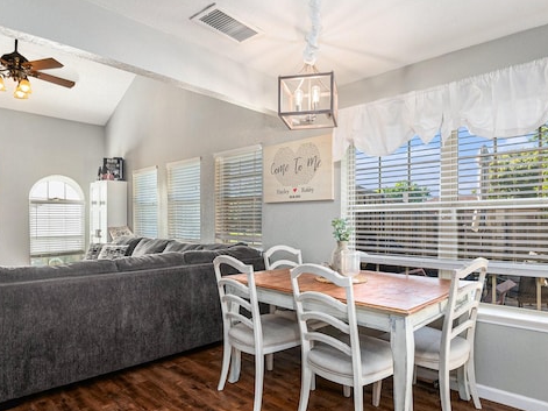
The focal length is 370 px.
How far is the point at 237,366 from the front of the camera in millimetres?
2893

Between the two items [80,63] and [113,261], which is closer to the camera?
[113,261]

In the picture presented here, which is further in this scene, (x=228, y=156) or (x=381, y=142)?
(x=228, y=156)

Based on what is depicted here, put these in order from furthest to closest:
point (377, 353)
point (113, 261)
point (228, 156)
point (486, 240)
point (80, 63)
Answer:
1. point (80, 63)
2. point (228, 156)
3. point (113, 261)
4. point (486, 240)
5. point (377, 353)

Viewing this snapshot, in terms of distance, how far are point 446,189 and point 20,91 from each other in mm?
4569

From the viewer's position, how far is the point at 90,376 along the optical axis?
2.97 meters

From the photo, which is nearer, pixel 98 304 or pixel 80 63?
pixel 98 304

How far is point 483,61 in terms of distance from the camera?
2.60m

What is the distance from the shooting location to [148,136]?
21.9 feet

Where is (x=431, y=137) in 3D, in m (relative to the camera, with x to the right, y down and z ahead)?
(1.19, -0.51, 2.74)

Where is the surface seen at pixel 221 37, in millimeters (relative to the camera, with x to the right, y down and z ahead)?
(-384, -1251, 2812)

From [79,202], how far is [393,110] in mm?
6762

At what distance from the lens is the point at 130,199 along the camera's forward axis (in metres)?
7.26

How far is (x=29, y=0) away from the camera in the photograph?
2.22 metres

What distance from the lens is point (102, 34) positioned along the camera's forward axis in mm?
2492

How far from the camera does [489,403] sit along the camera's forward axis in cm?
245

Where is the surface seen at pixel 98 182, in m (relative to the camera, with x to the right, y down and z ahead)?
(-3.21, -0.43, 7.15)

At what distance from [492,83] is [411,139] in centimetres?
69

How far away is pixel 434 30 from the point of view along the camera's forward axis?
251cm

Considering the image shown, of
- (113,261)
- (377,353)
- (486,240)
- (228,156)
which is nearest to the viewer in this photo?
(377,353)

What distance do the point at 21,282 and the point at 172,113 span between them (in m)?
3.92

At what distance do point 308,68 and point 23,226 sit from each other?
21.3 ft

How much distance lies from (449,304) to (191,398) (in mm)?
1863
